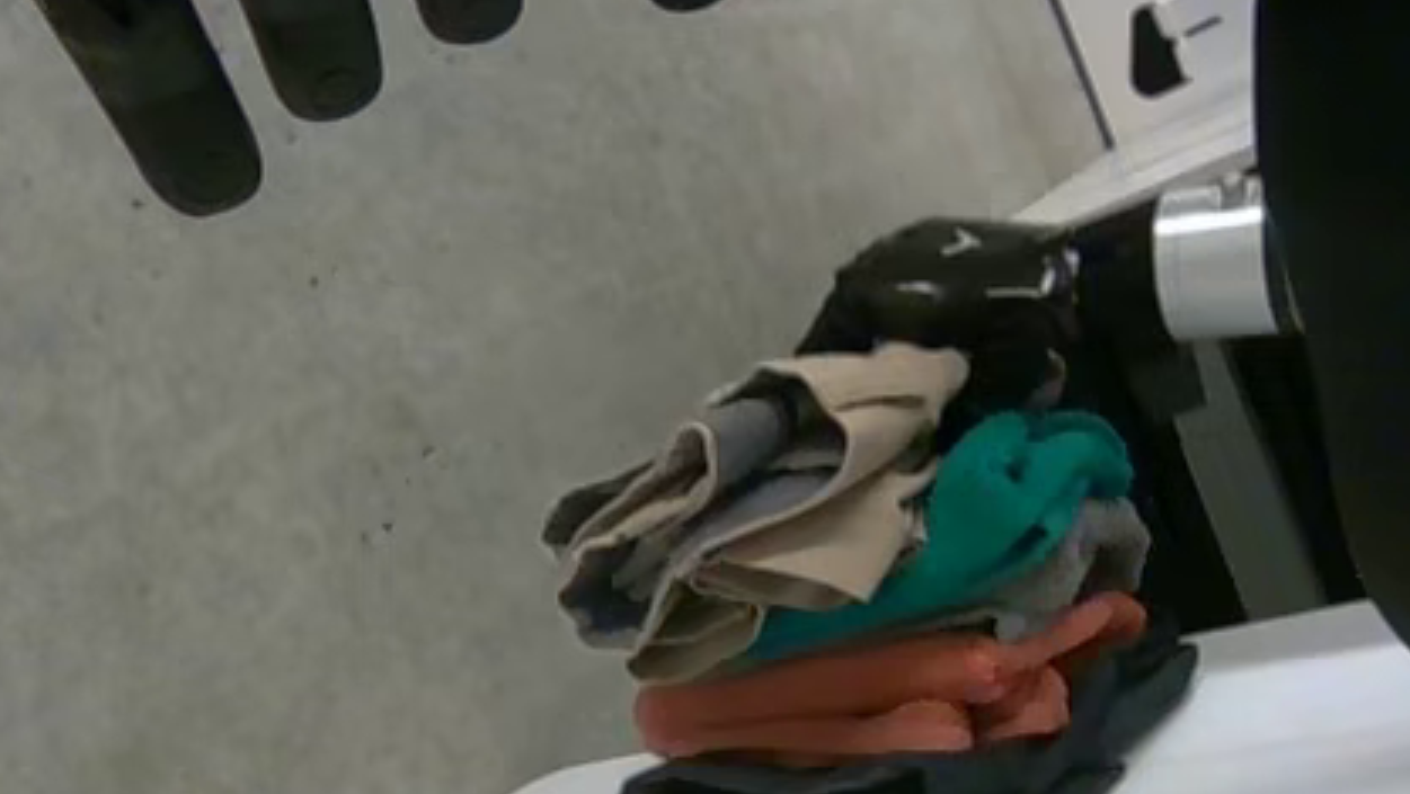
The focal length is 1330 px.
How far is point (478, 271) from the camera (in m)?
1.07
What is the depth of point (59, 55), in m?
0.81
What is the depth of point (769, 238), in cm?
145.7
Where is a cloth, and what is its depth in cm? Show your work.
Location: (1009, 488)
Edge pixels: (816, 647), (1102, 419)
Span in the image = sqrt((1102 - 816)**2 + (647 - 419)**2) = 366 px
True span ~ 15.9 cm
Distance = focal length * true span / span in the image = 1330 * 15.9 / 366 = 57.8 cm
